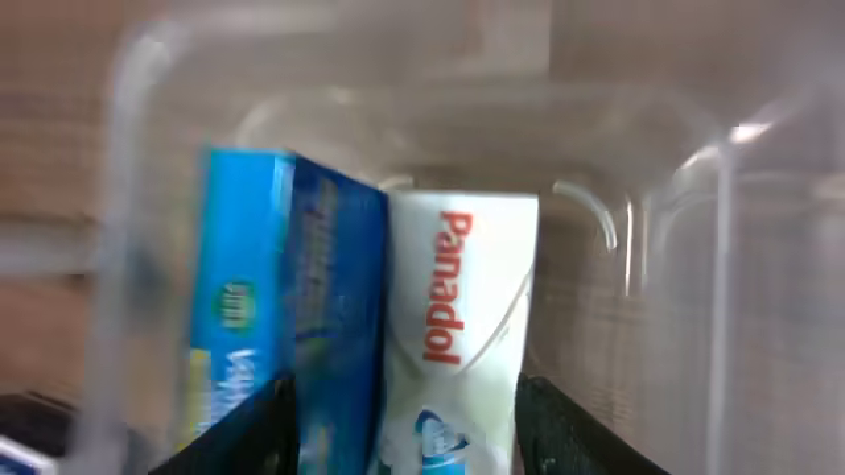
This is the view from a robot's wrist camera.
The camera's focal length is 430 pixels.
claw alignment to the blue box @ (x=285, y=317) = left 0.028 m; up 0.017 m
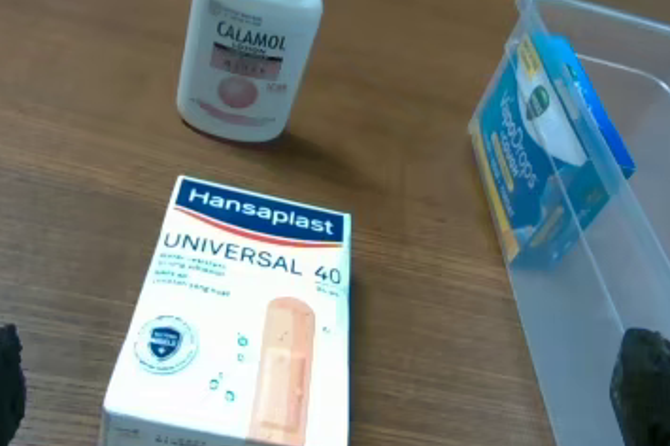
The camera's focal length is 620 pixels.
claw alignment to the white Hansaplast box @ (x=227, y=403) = left 0.031 m; down 0.095 m
